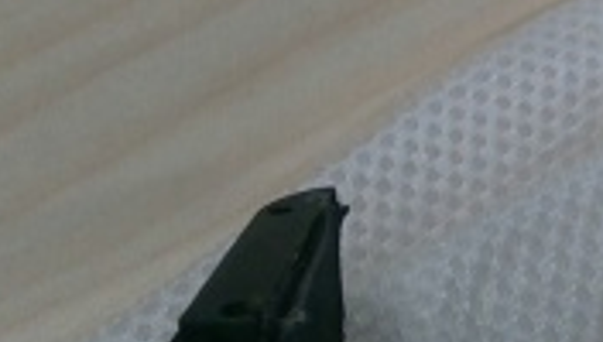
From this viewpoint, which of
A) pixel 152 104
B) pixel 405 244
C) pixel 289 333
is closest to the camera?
pixel 289 333

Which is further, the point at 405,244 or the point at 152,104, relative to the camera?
the point at 152,104

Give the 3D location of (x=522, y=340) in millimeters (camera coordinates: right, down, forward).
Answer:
(34, 26, 111)

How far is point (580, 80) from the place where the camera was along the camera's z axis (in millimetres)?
139

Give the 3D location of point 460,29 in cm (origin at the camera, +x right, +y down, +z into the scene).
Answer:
(3.1, -2.8, 14.4)

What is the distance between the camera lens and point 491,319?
0.362 ft

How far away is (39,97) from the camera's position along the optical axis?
14.5 centimetres

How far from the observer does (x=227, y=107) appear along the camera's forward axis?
0.142 metres

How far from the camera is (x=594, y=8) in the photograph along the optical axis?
14.4 cm

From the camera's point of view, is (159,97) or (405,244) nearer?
(405,244)

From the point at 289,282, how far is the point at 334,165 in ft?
0.200

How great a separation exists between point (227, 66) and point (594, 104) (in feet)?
0.231

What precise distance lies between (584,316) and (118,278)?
0.081 m

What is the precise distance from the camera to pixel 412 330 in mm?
107

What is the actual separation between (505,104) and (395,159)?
2.4 cm

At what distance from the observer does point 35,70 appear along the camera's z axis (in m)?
0.146

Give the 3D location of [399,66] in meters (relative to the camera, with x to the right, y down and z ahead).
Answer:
(0.019, -0.020, 0.142)

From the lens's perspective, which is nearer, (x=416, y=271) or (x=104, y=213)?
(x=416, y=271)

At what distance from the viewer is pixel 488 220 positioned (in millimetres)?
132

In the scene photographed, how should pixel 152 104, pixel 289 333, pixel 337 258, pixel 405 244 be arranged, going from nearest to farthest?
1. pixel 289 333
2. pixel 337 258
3. pixel 405 244
4. pixel 152 104

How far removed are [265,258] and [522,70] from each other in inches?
3.15

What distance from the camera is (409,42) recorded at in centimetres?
14.4
